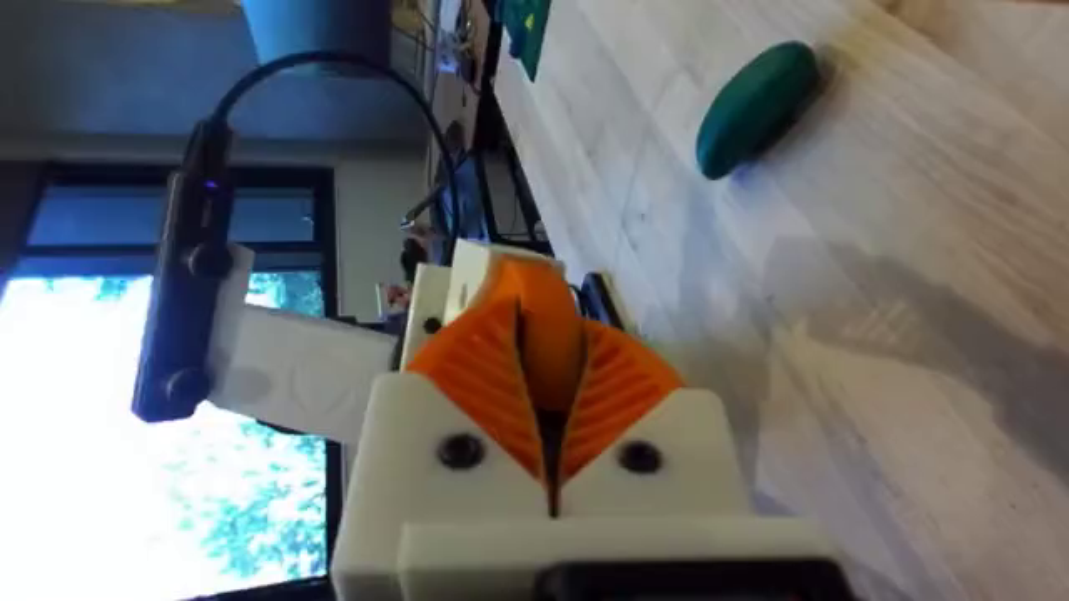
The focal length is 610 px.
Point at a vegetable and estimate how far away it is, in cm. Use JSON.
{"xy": [760, 107], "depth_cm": 29.8}
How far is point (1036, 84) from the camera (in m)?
0.206
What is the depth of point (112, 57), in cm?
354.9
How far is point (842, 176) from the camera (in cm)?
28.7
